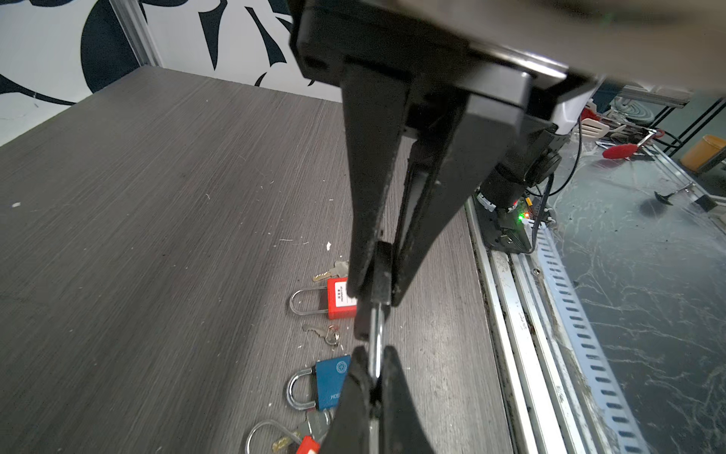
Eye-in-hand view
Input: How far into the scene is point (170,304), counting from the camera? Answer in centimetres.
Output: 27.0
Input: In terms of distance from the camera, by what margin does point (245,213) exceed the silver bar at (378,340)? Answer in centimetres.
Output: 27.5
Input: How far is the silver bar at (378,340) from point (170,304)? Answer in centimetres.
Output: 29.0
Input: How far is point (333,369) from me, looking through this camera? Answer in centimetres.
Output: 24.3
Input: Camera-to-point (140,44) range? Answer in centimetres.
Output: 58.0
Input: Work out how far point (162,391) is from point (116,95). Answer in centimetres.
Output: 54.3
Input: Checking: how far is point (162,391) from my camera right now? Answer in centimetres.
Output: 22.5
Input: In this picture, how far from the camera is point (189,41)? Answer in centimetres.
Output: 59.3
